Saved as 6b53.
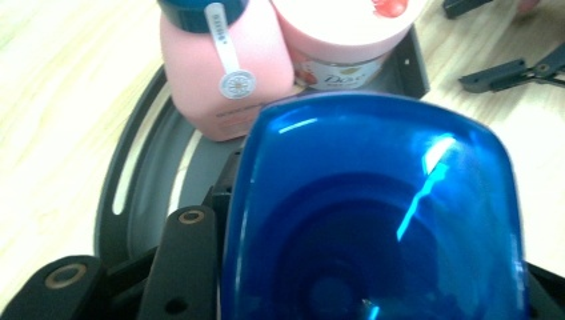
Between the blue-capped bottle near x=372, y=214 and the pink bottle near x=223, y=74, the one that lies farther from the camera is the pink bottle.
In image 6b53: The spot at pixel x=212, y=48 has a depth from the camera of twelve centimetres.
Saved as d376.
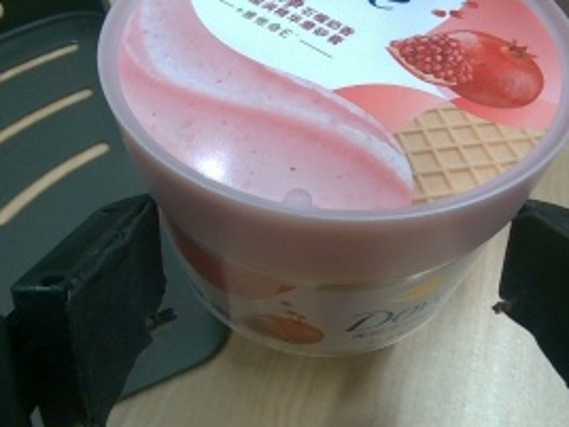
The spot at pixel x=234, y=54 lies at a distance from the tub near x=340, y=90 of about two centimetres.
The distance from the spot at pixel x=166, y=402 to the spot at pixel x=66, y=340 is nine centimetres.
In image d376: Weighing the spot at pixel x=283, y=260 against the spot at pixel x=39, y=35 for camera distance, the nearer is the spot at pixel x=283, y=260.
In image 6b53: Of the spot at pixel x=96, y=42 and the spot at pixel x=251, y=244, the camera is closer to the spot at pixel x=251, y=244.
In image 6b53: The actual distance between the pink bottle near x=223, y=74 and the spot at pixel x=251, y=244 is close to nine centimetres.
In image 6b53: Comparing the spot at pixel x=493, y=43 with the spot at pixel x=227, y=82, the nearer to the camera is the spot at pixel x=227, y=82.
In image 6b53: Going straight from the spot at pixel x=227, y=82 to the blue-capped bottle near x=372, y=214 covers ten centimetres.
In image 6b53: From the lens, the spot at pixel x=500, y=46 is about twenty-four centimetres away.
